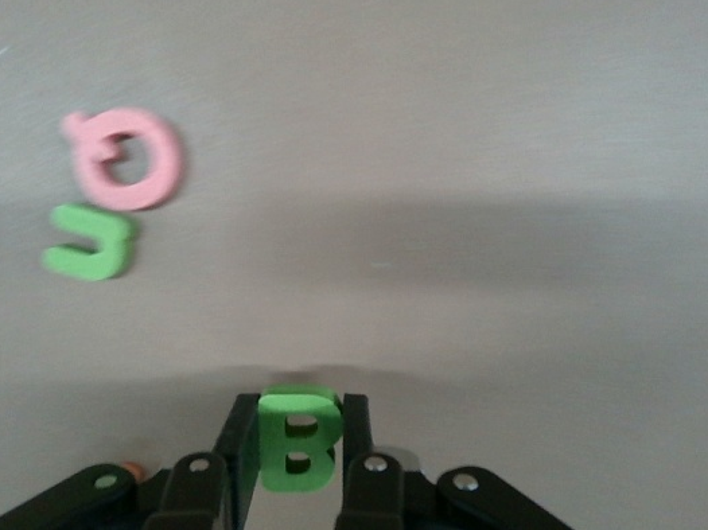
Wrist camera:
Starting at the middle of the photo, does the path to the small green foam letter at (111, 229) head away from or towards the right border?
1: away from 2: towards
1
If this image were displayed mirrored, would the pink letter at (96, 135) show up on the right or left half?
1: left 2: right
2
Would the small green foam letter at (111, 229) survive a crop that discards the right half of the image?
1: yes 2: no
1
